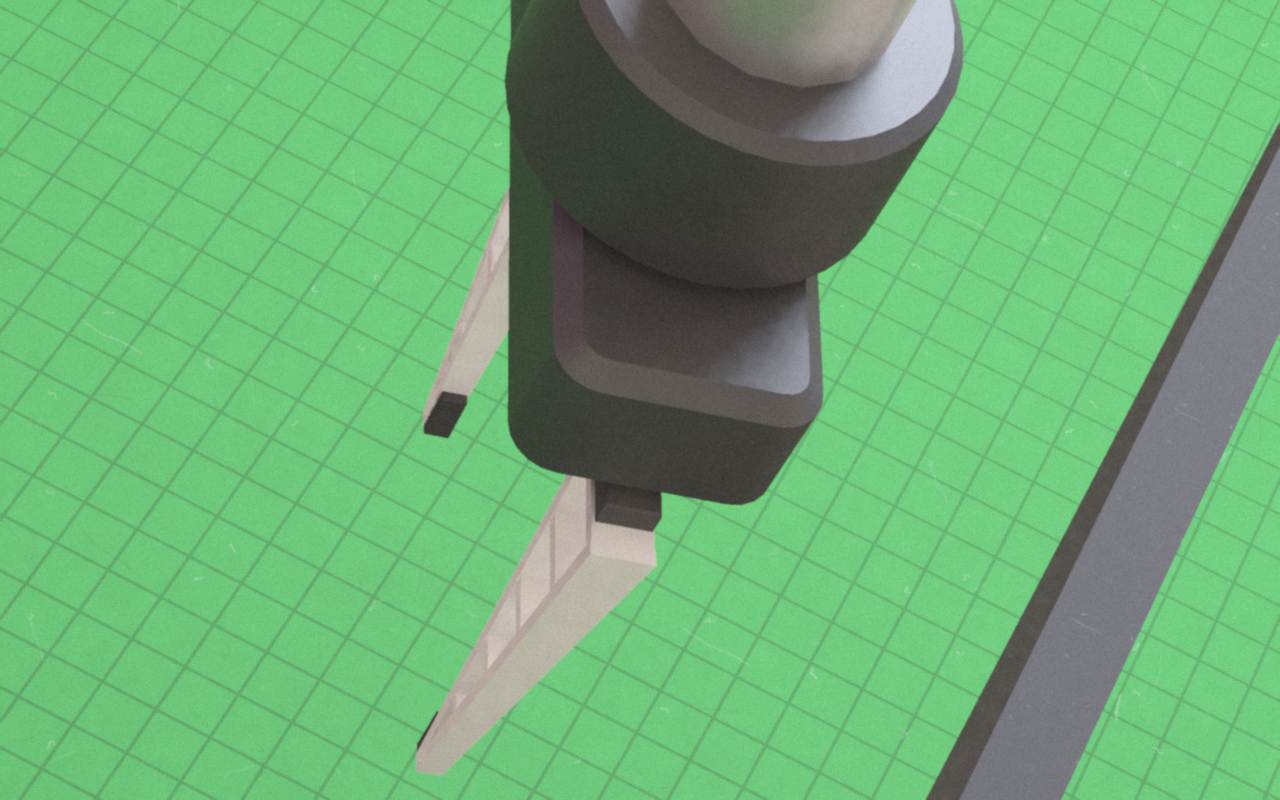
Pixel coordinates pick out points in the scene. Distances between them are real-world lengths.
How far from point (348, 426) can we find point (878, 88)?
4.221 ft

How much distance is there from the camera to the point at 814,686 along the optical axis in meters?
1.94

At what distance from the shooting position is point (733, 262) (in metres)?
0.71

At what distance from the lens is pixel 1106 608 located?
0.93m

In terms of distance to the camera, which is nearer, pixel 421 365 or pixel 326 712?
pixel 326 712

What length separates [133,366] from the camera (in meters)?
1.96

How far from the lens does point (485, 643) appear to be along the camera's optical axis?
2.591 ft

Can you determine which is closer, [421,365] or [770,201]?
[770,201]

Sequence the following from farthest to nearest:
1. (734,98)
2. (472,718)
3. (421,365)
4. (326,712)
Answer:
(421,365)
(326,712)
(472,718)
(734,98)

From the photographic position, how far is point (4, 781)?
5.913ft

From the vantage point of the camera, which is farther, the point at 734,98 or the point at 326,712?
the point at 326,712

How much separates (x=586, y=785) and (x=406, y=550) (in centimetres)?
14.8

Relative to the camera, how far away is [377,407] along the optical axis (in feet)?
6.49

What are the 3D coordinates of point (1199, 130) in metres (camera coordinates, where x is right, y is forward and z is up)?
(0.305, 2.227, 0.147)

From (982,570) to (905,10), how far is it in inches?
52.31

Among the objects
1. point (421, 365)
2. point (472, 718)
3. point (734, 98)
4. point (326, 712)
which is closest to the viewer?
point (734, 98)

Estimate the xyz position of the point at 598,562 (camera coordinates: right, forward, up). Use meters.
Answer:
(-0.007, 0.727, -0.029)

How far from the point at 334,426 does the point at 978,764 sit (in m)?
1.09

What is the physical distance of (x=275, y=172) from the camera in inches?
80.97

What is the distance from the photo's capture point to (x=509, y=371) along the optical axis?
0.73 m

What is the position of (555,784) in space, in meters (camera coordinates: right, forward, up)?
(-0.039, 1.868, -0.176)

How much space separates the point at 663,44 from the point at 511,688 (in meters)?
0.15

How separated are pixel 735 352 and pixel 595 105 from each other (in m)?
0.05
